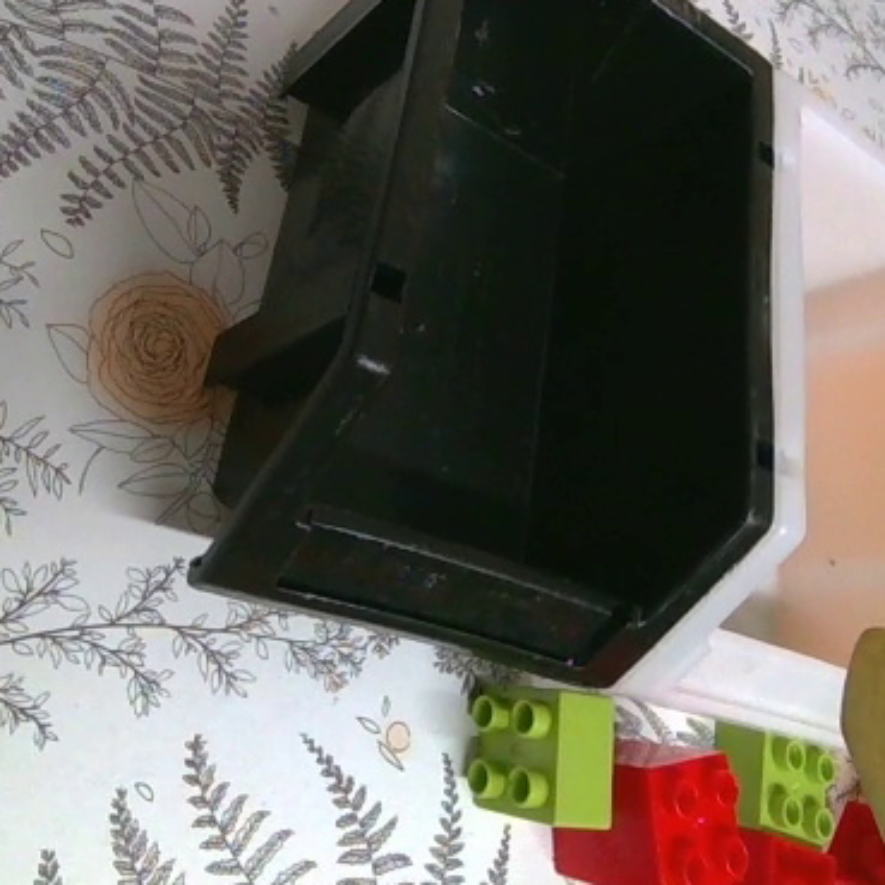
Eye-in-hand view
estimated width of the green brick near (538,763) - 0.039 metres
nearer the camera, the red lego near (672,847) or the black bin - The red lego
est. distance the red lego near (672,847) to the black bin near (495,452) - 0.111 metres
